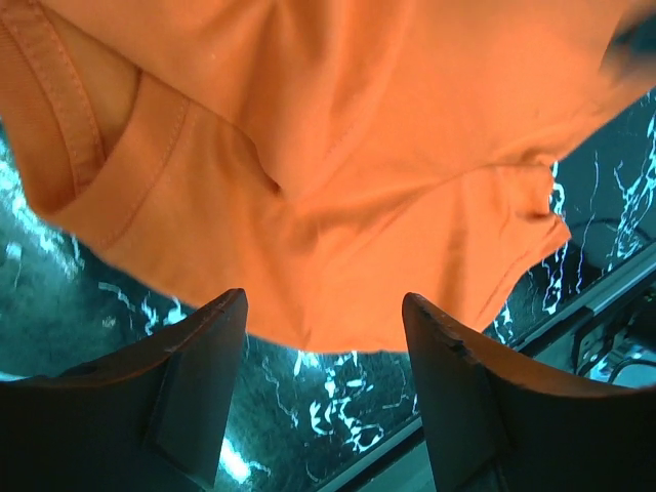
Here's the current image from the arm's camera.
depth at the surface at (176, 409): 8.4 cm
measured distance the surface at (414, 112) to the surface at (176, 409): 18.0 cm
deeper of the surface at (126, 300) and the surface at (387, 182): The surface at (387, 182)
